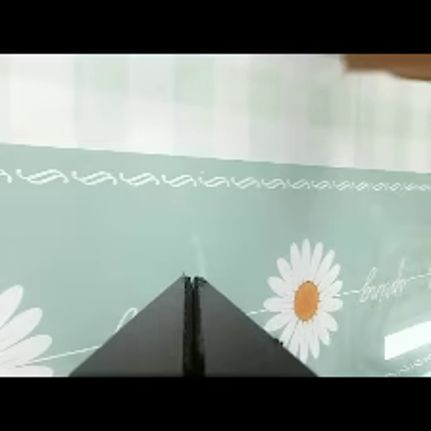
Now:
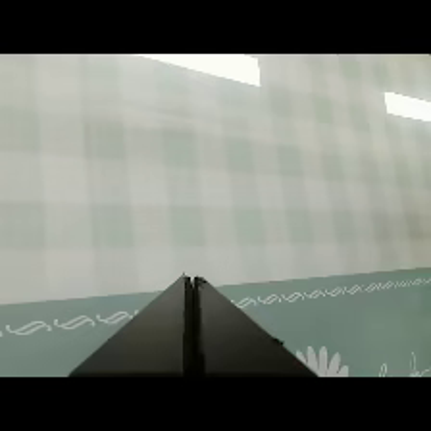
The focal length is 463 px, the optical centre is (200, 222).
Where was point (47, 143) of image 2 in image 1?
out of view
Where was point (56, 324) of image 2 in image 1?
[14, 173]
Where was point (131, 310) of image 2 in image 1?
[111, 169]
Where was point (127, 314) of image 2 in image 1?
[106, 173]
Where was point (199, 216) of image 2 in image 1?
[203, 65]
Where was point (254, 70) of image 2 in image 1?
out of view
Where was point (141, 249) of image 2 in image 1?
[129, 94]
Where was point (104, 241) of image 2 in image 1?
[83, 75]
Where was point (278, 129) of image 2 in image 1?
out of view
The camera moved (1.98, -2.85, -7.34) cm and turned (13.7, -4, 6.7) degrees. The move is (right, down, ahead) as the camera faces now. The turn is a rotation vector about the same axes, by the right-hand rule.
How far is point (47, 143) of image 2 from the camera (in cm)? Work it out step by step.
Same point in image 1: out of view, so can't triangulate
Depth by eye ≈ 37.7 cm
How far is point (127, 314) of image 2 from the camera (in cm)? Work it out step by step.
Same point in image 1: (106, 173)
Lens distortion: small
Without the rotation = (106, 173) rotated by (-13.7, 4, -6.7) degrees = (140, 293)
Disparity in y = 293 - 314 = -21 px
Pixels from centre = 293 - 222 = 71 px
Depth = (focal length · move down - pixels from centre · move ahead) / disparity = (463 · (-2.85) - 71 · (-7.34)) / (-21) = (-1319.55 - (-521.14)) / (-21) = -798.41 / (-21) = 38.0 cm
